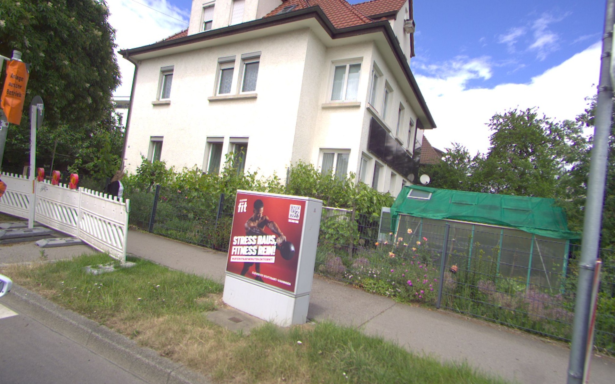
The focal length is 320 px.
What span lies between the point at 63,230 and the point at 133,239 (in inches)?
52.6

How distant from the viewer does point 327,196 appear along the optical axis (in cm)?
1068

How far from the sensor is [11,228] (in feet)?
22.2

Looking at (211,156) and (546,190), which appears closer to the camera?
(211,156)

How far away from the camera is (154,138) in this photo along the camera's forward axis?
1438 cm

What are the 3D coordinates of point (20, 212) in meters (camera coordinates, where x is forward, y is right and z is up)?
(7.58, -6.90, -0.27)

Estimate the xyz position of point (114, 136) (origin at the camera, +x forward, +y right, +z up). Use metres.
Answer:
(18.17, -11.18, 3.54)

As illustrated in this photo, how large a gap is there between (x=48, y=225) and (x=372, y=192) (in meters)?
9.19

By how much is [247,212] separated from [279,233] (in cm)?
58

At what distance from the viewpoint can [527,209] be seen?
8077 mm

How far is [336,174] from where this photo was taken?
444 inches

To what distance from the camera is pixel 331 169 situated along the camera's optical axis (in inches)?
444

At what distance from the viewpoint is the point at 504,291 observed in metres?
6.10

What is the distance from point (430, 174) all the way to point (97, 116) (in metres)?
19.4

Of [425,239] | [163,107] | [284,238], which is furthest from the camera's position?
[163,107]

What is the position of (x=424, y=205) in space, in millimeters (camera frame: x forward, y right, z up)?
(8992, 3292, -136)

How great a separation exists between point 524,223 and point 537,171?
1170 centimetres

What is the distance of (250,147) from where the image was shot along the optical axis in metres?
11.4

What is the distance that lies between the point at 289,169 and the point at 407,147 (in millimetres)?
8607

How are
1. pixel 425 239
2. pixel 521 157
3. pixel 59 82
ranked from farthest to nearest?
pixel 521 157 > pixel 59 82 > pixel 425 239

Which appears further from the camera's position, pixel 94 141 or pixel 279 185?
pixel 94 141

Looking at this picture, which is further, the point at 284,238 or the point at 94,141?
the point at 94,141

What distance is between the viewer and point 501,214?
26.5 feet
